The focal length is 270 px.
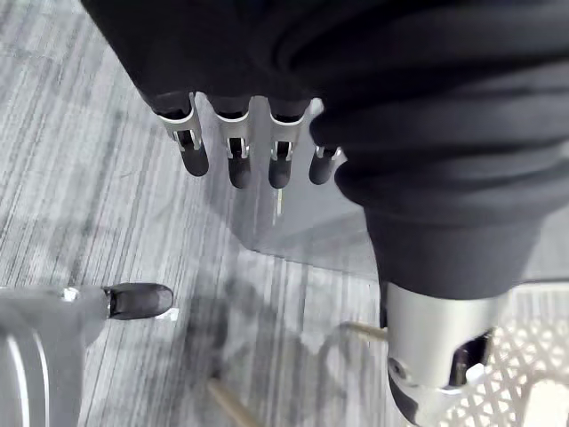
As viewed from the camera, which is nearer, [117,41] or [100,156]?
[117,41]

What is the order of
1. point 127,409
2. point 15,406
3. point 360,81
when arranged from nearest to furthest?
point 360,81, point 15,406, point 127,409

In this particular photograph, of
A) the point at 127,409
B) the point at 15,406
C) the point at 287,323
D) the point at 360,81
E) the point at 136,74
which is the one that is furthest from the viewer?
the point at 287,323

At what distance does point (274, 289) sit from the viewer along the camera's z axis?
2.069 ft

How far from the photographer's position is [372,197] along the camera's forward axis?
0.067 meters

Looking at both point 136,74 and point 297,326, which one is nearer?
point 136,74

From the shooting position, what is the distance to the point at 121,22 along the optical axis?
6.4 cm

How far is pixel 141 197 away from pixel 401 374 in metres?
0.564

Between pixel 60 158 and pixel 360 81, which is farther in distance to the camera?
pixel 60 158

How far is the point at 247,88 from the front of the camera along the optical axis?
0.284 feet

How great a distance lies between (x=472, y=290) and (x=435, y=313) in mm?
13

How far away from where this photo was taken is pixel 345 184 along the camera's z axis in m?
0.075

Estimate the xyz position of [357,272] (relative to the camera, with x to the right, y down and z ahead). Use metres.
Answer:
(0.177, 0.136, 0.724)

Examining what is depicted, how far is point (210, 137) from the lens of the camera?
623 millimetres

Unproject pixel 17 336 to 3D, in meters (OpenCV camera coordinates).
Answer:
(-0.139, 0.058, 0.135)

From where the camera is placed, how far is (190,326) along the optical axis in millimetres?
542

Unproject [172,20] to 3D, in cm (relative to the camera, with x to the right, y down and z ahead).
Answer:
(-2.8, -4.8, 6.4)

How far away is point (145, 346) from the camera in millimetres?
503

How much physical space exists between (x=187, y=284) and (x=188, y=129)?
1.569 ft

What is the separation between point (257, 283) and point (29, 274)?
0.401 m

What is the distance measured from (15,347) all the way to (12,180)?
0.492 metres

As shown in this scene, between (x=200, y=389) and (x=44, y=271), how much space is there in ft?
1.148

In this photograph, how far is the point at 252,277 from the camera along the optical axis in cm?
61.2
